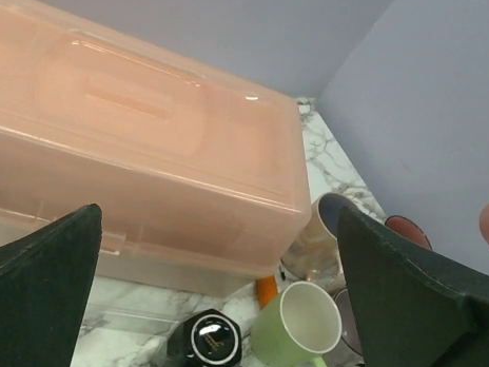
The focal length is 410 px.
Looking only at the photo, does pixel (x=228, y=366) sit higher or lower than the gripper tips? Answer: lower
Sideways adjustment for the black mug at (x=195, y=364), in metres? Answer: 0.031 to the left
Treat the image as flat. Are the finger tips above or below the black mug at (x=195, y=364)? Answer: above
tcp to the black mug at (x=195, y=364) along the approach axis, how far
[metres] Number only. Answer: 0.018
